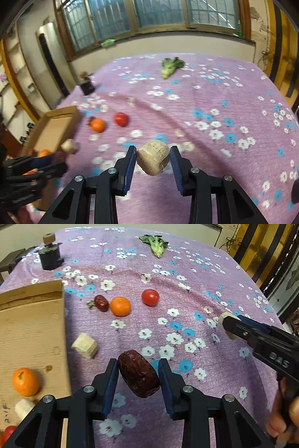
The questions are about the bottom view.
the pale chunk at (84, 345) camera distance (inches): 6.2
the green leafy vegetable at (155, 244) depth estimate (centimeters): 40.2
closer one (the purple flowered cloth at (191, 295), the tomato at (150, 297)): tomato
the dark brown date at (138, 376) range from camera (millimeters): 103
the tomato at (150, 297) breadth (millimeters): 32
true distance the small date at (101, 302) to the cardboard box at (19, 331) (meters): 0.153
